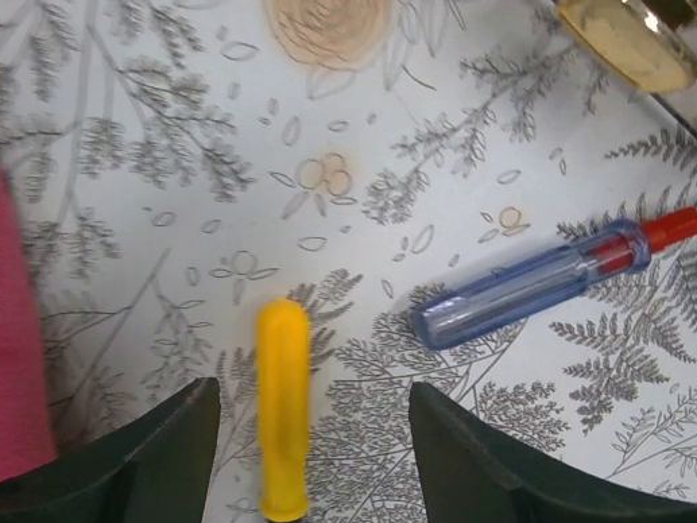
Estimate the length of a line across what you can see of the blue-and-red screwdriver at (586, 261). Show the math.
Real span ≈ 1.5 cm
Opposite edges: (578, 240), (595, 283)
Span in the image = √((595 - 578)² + (283 - 240)²) = 46 px
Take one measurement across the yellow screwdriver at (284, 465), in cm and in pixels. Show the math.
Real span ≈ 1.5 cm
Opposite edges: (263, 465), (305, 465)
Span in the image = 305 - 263 = 42 px
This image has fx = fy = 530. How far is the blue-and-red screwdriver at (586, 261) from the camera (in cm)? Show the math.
Distance from the camera = focal length × real span / span in the image = 530 × 1.5 / 46 = 17.3 cm
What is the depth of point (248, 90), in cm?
16.2
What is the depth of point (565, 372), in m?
0.208
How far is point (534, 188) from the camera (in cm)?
18.3
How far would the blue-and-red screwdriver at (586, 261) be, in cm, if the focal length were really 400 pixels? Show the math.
Distance from the camera = focal length × real span / span in the image = 400 × 1.5 / 46 = 13.0 cm
